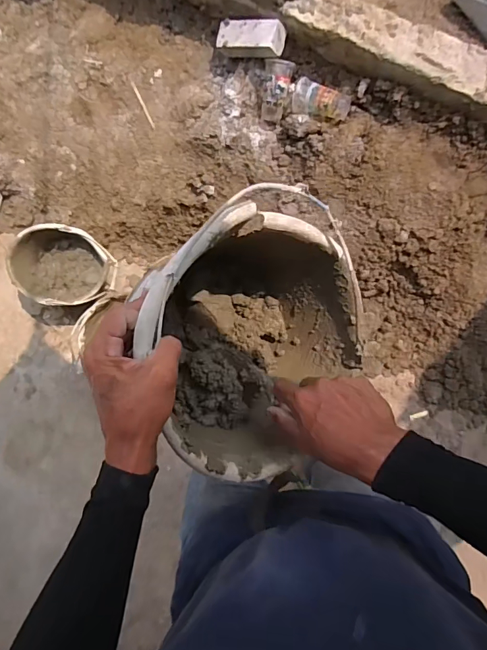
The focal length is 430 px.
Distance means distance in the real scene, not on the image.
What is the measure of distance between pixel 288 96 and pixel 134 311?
3.407 ft

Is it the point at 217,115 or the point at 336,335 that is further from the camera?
the point at 217,115

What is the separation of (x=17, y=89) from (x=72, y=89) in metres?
0.194

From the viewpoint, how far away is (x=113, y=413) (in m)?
0.347

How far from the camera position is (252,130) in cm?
123.3

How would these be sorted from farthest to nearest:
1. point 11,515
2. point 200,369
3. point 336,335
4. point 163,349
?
point 11,515 → point 336,335 → point 200,369 → point 163,349

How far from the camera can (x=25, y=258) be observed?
1.279 meters

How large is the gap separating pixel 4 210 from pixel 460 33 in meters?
1.414

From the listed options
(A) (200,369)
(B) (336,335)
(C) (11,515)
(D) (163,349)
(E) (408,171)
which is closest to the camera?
(D) (163,349)

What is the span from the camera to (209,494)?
67.1cm

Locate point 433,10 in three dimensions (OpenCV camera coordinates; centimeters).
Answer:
(45.4, -75.4, 106.2)

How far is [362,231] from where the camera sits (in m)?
1.243

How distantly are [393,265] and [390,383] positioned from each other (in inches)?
14.34

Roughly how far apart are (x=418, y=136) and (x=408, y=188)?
0.427 feet

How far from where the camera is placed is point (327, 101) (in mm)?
1146

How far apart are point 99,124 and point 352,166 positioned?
0.765 meters

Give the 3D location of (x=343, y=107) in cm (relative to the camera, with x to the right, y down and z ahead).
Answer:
(26.2, -57.2, 115.4)

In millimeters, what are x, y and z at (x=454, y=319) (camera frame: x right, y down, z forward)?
(613, -14, 1263)

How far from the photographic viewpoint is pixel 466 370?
50.89 inches

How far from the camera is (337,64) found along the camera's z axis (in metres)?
1.157

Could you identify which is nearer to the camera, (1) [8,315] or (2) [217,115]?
(2) [217,115]

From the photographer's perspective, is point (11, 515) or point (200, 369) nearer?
point (200, 369)

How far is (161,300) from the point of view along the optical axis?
37.8 centimetres
